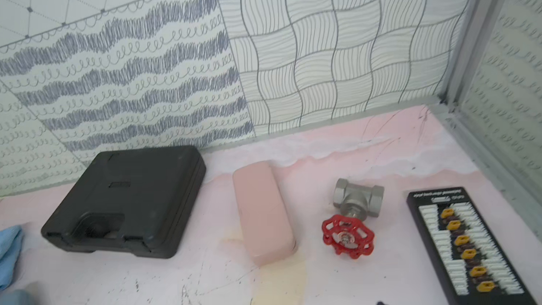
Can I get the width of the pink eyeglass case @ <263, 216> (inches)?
2.7 inches
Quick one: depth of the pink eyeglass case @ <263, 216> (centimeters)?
35.9 centimeters
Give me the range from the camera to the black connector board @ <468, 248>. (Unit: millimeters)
279 millimeters
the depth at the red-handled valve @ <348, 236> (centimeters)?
29.2 centimeters
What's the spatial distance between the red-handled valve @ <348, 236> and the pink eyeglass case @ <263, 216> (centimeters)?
12.1 centimeters
